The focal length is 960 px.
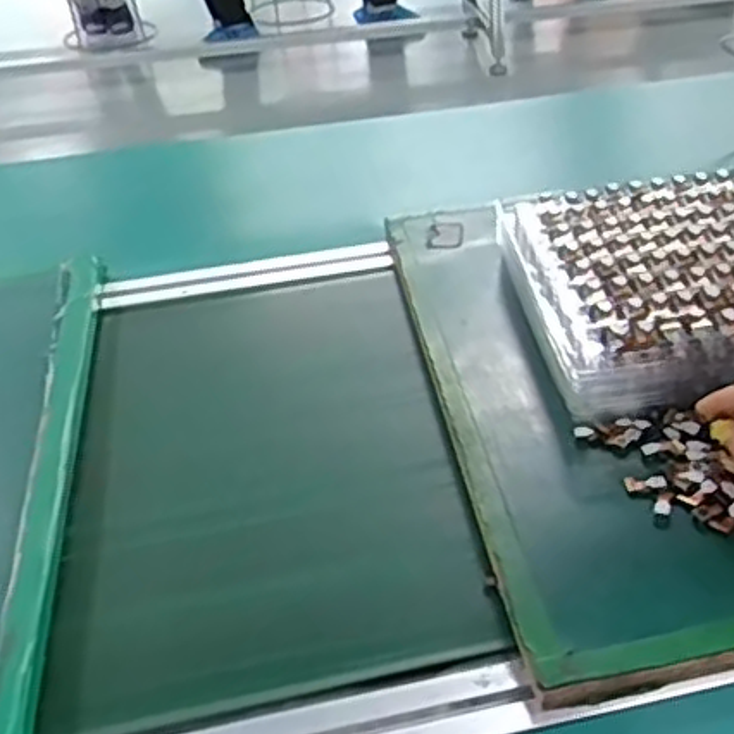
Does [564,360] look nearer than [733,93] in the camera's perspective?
Yes

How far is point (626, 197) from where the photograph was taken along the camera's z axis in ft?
2.320

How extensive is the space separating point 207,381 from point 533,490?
287 millimetres

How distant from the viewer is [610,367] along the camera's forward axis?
1.892 feet

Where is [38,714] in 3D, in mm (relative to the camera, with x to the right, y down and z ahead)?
(-157, 168, 476)

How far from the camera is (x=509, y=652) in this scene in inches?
18.79

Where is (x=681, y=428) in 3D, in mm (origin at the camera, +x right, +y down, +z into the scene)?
(192, 37, 565)

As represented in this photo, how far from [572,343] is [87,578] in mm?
318

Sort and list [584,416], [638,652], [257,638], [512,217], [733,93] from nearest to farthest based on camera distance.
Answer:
[638,652], [257,638], [584,416], [512,217], [733,93]

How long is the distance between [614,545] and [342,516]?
173 millimetres

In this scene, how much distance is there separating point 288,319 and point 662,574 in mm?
404

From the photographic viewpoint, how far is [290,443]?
26.02 inches

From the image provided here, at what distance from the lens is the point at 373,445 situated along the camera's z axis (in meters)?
0.638

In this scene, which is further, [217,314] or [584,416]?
[217,314]

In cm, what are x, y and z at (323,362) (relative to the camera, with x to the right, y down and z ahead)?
(-3.2, -0.3, 73.4)

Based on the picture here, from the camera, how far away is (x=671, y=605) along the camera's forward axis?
0.466 metres

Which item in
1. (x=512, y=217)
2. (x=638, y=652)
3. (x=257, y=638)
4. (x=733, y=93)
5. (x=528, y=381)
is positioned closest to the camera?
(x=638, y=652)

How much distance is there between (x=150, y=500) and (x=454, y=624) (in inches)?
8.85

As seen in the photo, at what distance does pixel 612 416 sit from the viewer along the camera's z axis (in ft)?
1.902

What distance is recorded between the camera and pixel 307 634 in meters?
0.523

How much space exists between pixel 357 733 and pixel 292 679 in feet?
0.180

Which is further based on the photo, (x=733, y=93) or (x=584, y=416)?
(x=733, y=93)

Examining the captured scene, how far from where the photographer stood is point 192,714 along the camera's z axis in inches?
19.08
